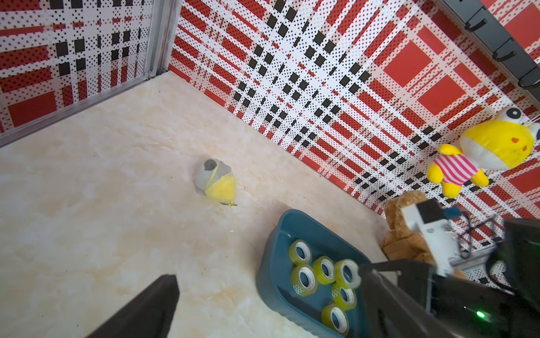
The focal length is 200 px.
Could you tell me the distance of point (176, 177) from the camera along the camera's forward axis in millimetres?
371

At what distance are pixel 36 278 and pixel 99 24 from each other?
1.254ft

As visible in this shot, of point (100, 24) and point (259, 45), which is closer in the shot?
point (100, 24)

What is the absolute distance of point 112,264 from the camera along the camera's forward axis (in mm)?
253

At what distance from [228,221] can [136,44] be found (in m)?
0.44

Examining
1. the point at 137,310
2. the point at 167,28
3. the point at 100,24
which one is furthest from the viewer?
the point at 167,28

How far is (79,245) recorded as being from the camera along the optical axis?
246mm

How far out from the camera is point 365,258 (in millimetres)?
419

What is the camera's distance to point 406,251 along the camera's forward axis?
522 mm

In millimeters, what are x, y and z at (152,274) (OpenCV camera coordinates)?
(-156, 132, 268)

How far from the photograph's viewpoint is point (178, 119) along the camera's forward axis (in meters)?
0.46

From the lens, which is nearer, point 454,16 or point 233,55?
point 454,16

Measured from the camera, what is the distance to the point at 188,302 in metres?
0.27

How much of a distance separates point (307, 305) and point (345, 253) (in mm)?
130

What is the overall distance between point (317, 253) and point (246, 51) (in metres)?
0.49

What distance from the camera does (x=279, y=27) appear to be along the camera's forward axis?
18.58 inches

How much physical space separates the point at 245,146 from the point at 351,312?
0.42m

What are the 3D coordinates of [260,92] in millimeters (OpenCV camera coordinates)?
(-26, -206, 579)

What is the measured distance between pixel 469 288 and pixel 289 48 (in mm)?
511

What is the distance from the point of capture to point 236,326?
0.28 meters

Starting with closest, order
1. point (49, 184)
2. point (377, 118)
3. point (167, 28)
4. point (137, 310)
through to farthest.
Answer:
point (137, 310), point (49, 184), point (167, 28), point (377, 118)

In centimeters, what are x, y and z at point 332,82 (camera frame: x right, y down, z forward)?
(16.2, -20.9, 52.4)

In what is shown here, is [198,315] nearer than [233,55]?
Yes
